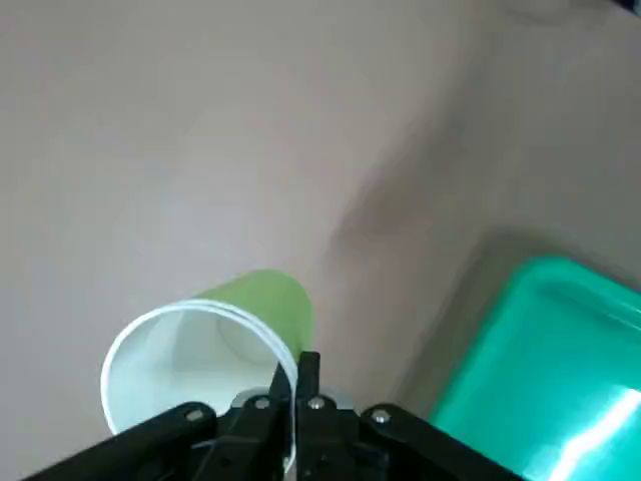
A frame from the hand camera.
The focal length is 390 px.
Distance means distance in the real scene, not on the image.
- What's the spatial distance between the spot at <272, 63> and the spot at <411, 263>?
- 18.2 centimeters
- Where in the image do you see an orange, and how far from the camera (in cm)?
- I can't spot any orange.
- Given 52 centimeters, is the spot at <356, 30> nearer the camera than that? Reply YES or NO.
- YES
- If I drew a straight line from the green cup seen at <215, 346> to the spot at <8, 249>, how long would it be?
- 25.3 centimeters
